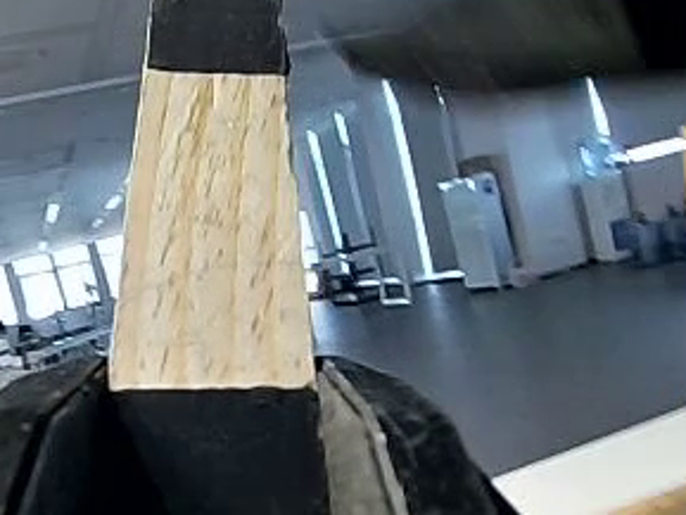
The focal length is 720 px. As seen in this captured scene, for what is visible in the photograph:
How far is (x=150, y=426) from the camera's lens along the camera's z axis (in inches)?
3.35

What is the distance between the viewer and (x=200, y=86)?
0.397ft

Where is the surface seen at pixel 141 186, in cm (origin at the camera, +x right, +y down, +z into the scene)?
(-3.1, -1.1, 10.9)

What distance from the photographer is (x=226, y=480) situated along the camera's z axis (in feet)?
0.270

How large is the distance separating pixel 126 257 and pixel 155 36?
0.048 metres

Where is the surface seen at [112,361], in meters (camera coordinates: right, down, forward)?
(-0.030, 0.014, 0.090)

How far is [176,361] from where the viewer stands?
91 mm

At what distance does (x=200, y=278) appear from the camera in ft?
0.325

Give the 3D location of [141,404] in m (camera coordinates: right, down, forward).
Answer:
(-0.025, 0.018, 0.087)

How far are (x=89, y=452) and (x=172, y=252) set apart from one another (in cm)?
3.4

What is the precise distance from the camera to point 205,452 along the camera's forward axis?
0.084 meters

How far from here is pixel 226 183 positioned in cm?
11.0

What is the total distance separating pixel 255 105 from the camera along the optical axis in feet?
0.393

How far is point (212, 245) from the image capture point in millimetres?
103
